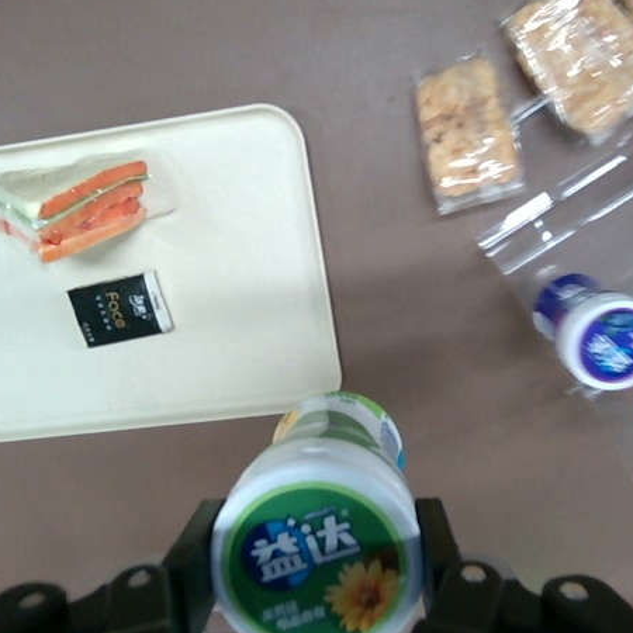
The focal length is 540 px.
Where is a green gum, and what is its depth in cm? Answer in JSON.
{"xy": [315, 559], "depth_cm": 12.9}
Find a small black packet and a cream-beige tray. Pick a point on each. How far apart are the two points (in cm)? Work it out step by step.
Small black packet: at (121, 310), depth ≈ 46.4 cm
Cream-beige tray: at (227, 276), depth ≈ 48.0 cm
Offset in the image plane ≈ 9.3 cm
Depth offset = 48.0 - 46.4 = 1.6 cm
Straight-line distance = √(offset in the image plane² + depth offset²) = √(9.3² + 1.6²) = 9.4 cm
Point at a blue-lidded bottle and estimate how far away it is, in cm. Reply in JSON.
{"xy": [609, 339], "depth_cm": 30.3}
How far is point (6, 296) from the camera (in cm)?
49.7
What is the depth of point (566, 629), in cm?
9.4
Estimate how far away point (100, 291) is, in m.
0.46
